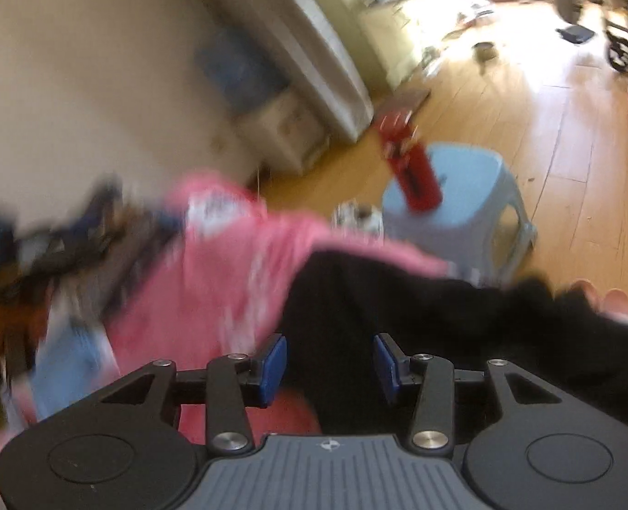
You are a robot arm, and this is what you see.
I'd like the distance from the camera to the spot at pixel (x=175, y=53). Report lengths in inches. 46.7 inches.
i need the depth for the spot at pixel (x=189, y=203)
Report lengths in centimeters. 66.8 centimeters.
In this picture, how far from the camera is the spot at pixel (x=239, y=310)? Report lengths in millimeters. 382 millimeters.
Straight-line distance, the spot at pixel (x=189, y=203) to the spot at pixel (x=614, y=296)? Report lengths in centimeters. 92.6 centimeters.
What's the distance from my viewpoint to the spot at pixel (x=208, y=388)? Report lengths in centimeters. 7.5 centimeters.
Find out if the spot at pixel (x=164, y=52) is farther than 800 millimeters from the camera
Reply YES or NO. YES.
